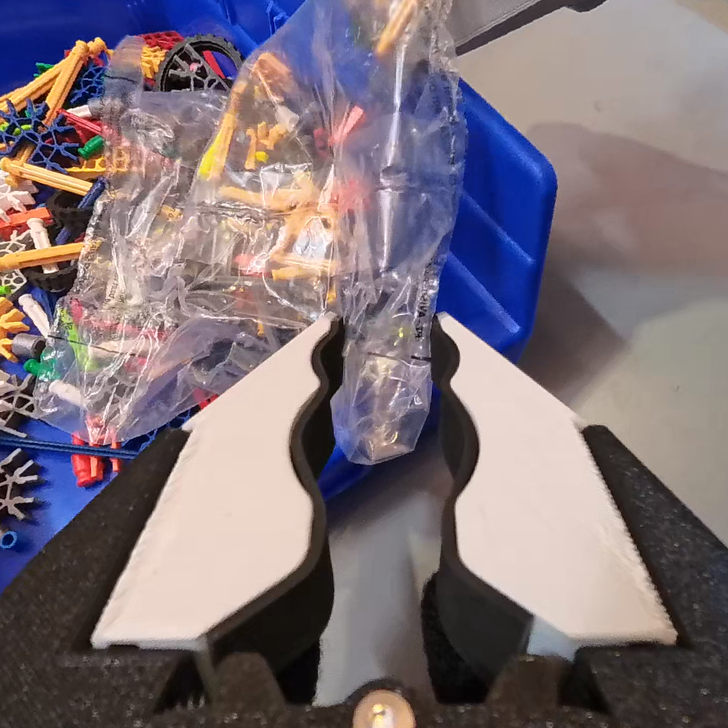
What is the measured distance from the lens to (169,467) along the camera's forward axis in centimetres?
8.7

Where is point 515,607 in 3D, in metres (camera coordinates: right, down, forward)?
(0.019, 0.030, 0.064)

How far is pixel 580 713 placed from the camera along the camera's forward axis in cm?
5.0

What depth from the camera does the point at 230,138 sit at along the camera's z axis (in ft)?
0.555

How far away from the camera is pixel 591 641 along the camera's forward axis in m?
0.060

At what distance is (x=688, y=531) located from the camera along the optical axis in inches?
2.82

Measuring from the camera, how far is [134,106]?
216 millimetres

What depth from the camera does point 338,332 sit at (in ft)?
0.406

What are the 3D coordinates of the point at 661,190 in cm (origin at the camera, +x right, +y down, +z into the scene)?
(14.6, -8.4, 25.6)

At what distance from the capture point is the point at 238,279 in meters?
0.156

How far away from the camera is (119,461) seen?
0.202 m
